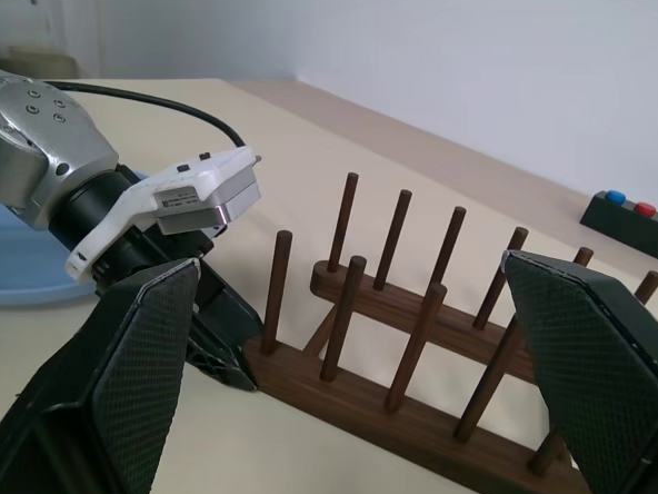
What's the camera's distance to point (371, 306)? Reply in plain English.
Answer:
From the viewpoint of this photo, point (371, 306) is 31.2 cm away.
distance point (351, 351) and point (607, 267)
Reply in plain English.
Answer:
In the real scene, point (351, 351) and point (607, 267) are separated by 33.1 cm, point to point.
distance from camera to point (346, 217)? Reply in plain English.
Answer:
Along the camera's viewing axis, point (346, 217) is 29.9 cm out.
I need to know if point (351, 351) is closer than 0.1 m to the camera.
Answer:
no
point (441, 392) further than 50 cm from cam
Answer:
no
